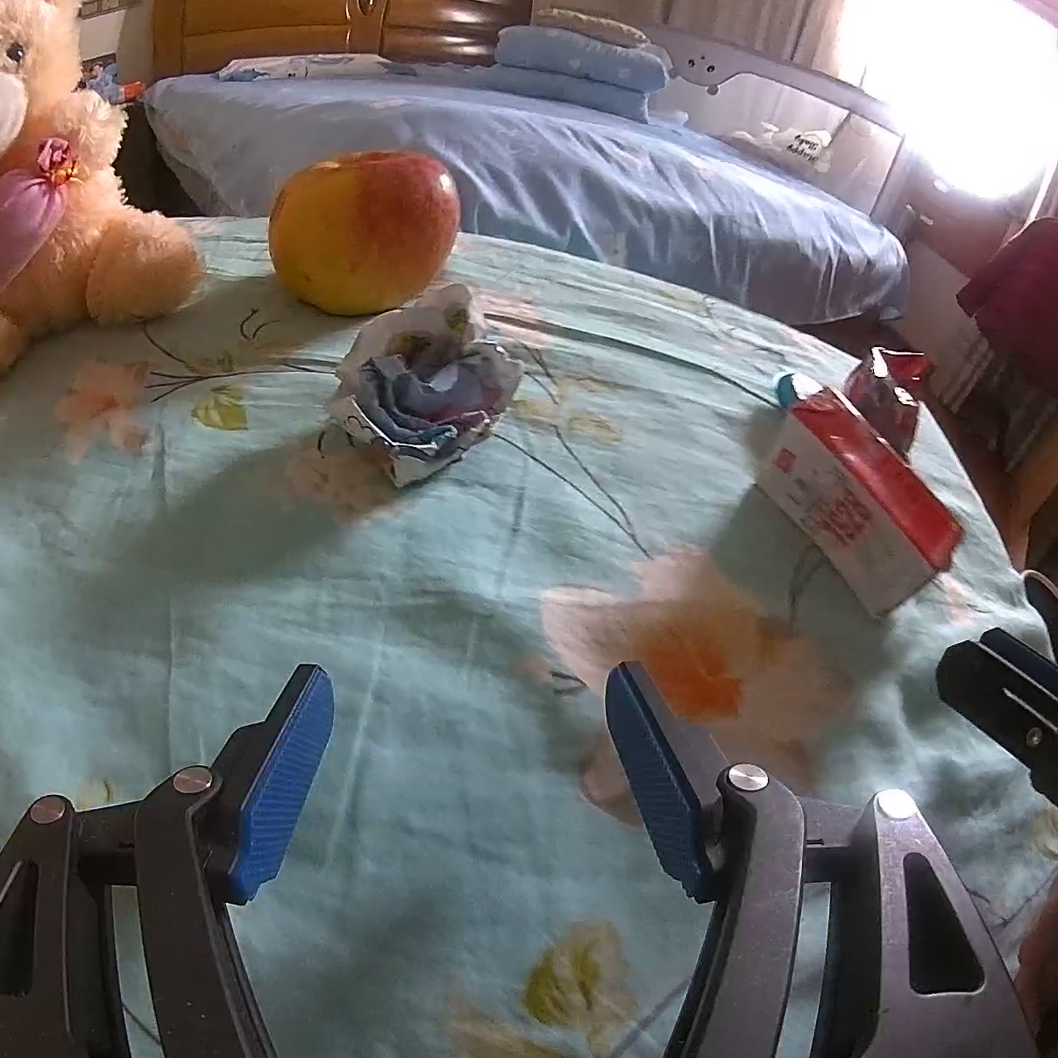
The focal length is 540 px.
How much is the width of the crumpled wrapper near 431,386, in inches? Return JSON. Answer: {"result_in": 2.2}
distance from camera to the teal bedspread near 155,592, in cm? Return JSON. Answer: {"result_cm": 14.2}
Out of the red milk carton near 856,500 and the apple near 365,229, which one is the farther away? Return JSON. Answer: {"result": "apple"}
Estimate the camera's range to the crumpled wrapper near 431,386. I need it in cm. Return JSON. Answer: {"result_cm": 17.0}
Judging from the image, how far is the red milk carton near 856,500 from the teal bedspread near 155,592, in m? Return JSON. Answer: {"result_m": 0.239}
